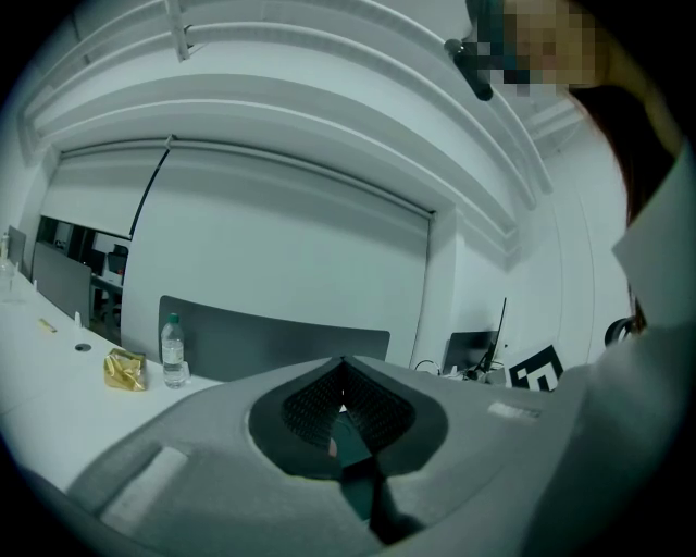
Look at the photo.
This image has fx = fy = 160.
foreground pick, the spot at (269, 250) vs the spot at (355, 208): The spot at (269, 250)
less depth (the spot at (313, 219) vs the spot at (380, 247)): The spot at (313, 219)
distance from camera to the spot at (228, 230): 66 centimetres
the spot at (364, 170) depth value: 82 centimetres
